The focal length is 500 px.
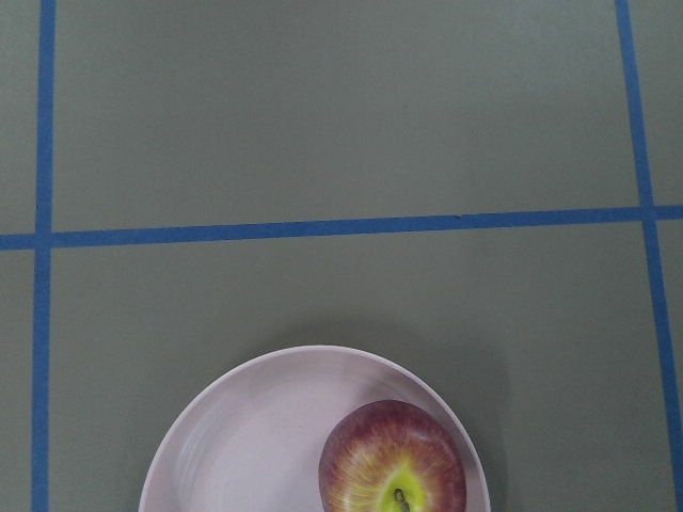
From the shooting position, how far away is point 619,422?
32.5 centimetres

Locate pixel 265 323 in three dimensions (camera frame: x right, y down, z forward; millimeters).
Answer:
(-49, 42, 318)

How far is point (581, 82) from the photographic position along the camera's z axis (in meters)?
0.348

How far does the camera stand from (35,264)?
313mm

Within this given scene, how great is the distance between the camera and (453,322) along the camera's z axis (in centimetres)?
32.6

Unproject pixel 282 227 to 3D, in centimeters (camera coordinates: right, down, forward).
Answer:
(-3.9, -2.0, 32.5)

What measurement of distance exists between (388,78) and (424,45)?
3.5 centimetres

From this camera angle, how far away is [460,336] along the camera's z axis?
32.5 cm

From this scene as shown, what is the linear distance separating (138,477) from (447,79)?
328 millimetres

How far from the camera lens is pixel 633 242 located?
1.110 ft

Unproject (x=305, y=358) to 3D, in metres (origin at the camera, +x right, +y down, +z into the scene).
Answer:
(-0.022, 0.061, 0.298)

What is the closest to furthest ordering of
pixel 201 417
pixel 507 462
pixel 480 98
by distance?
1. pixel 201 417
2. pixel 507 462
3. pixel 480 98

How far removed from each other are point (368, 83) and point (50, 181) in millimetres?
218

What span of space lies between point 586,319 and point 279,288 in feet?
0.675

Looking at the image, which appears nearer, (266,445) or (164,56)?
(266,445)

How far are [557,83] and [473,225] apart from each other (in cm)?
11.9

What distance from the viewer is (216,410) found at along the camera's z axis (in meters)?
0.294

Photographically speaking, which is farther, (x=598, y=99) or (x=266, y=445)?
(x=598, y=99)

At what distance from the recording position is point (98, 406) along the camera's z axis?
0.307 m

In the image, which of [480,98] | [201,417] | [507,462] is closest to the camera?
[201,417]

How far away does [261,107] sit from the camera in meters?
0.332

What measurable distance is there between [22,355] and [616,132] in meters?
0.419

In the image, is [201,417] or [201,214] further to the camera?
[201,214]
